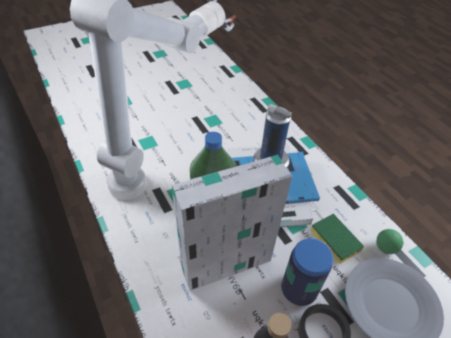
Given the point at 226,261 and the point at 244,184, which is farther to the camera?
the point at 226,261

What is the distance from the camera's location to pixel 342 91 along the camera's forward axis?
2361 millimetres

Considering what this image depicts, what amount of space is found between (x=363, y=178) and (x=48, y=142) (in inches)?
64.51

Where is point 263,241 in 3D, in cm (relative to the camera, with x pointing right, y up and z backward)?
(7.5, -14.4, -74.3)

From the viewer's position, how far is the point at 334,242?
836 mm

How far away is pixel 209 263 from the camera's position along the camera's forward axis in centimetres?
72.1

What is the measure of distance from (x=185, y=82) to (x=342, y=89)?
1436 millimetres

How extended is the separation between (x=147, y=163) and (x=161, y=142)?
87mm

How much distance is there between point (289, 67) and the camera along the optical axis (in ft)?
8.291

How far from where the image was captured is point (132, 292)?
0.770 m

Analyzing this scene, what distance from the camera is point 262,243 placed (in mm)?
749

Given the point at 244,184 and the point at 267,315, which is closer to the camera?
the point at 244,184

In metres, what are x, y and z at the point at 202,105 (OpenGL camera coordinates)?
(-0.072, 0.198, -1.179)

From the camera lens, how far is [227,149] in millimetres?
1054

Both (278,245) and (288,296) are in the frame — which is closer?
(288,296)

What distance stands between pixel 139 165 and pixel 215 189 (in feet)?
1.167

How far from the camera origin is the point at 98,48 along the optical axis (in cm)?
67.3
